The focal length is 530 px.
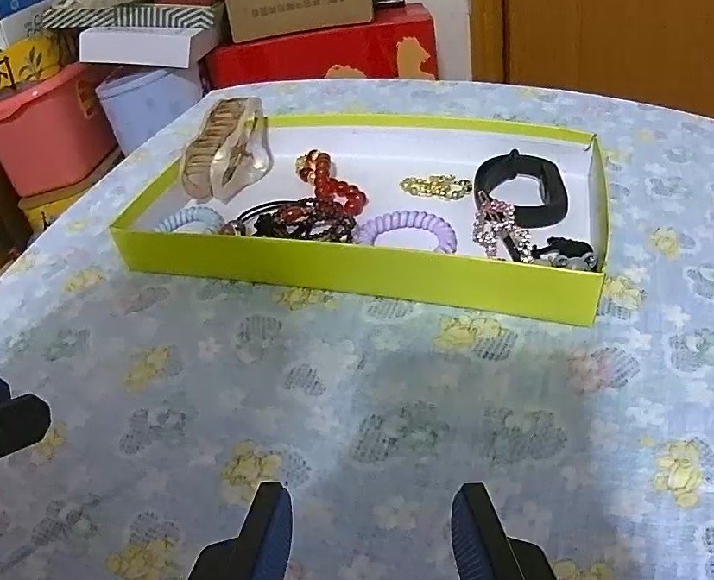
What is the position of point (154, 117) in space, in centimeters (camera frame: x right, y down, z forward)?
(-34.1, -30.2, 83.0)

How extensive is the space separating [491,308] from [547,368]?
0.04m

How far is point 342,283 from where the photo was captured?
266mm

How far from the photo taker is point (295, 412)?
0.22m

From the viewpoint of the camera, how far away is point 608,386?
206mm

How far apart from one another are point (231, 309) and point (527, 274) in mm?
151

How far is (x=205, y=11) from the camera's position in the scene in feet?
2.50

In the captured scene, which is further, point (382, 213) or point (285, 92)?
point (285, 92)

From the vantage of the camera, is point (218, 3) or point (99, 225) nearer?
point (99, 225)

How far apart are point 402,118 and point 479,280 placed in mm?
170

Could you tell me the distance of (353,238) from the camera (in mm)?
298

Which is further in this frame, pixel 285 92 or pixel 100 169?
pixel 100 169

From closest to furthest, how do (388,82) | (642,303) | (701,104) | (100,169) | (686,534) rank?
(686,534)
(642,303)
(388,82)
(100,169)
(701,104)

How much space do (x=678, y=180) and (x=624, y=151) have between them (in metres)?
0.05

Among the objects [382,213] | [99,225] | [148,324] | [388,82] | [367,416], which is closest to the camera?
[367,416]

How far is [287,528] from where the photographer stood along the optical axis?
108 mm

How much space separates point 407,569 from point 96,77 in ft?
3.20

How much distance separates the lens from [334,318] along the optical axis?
258mm

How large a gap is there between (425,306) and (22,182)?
36.53 inches

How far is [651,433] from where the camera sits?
0.608ft

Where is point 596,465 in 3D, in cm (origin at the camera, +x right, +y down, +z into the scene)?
(9.2, 6.5, 18.0)

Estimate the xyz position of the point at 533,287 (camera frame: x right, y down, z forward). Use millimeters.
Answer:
(79, -2, 229)

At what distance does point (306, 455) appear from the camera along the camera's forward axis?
202 millimetres
